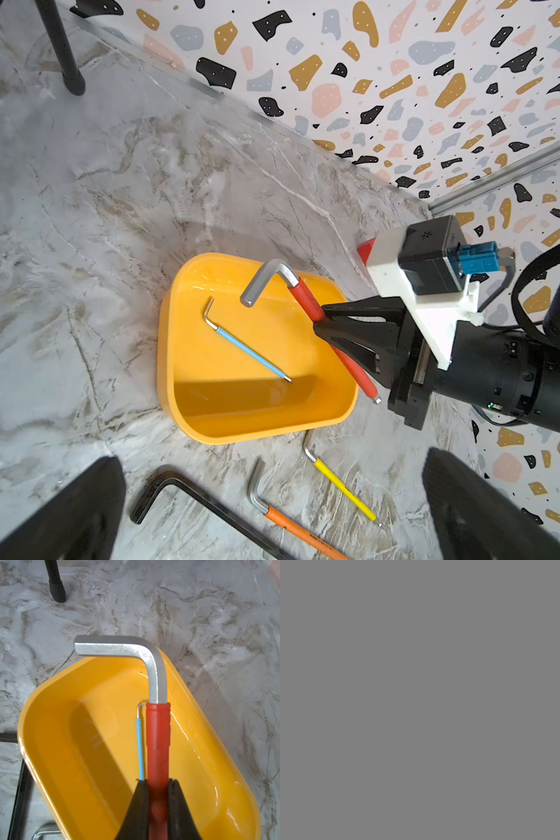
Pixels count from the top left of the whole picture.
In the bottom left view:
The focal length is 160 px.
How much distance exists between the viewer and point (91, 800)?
189mm

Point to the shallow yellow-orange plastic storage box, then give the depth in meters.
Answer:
(47, 695), 0.168 meters

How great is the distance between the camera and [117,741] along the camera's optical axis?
217 millimetres

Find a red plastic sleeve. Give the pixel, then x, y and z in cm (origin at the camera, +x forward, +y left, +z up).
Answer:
(158,741), at (7.6, -0.9, -1.9)

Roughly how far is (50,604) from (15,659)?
0.088 m

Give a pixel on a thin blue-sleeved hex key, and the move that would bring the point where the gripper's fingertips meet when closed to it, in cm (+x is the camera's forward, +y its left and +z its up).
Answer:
(139, 749), offset (11.6, 1.2, -1.1)

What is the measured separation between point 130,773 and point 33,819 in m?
0.128

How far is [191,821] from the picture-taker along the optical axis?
6.2 centimetres

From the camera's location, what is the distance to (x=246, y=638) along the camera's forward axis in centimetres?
23.0

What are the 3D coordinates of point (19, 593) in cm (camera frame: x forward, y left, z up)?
(25.2, 17.4, 14.5)

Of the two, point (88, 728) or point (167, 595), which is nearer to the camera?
point (88, 728)

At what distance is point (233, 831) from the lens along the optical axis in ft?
0.536

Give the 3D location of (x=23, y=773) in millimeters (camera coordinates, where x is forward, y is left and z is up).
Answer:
(214, 141, -84)

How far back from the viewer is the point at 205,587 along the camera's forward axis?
24.3 cm

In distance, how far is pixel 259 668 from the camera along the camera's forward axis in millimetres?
223

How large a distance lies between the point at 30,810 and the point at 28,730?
0.123m

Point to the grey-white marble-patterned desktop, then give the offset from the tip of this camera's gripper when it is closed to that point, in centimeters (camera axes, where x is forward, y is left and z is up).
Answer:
(253, 669), offset (12.8, -16.4, 9.5)

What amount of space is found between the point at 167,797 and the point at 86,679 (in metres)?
0.149

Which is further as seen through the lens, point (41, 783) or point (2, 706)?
point (2, 706)

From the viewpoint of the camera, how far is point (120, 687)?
0.223 m

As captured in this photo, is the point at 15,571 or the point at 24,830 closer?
the point at 24,830
